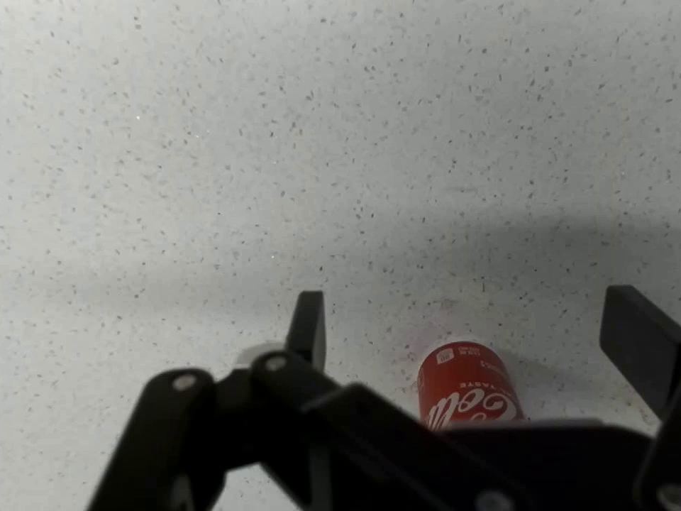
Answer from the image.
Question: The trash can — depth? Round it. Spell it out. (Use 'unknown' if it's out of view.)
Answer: unknown

Question: Depth of the spot at column 36, row 389 from the viewer? Round it. Spell it out.
Answer: thirty-six centimetres

Question: I want to know how far the spot at column 242, row 121 is from the camera. Round it. Spell it out.
Answer: twenty-nine centimetres

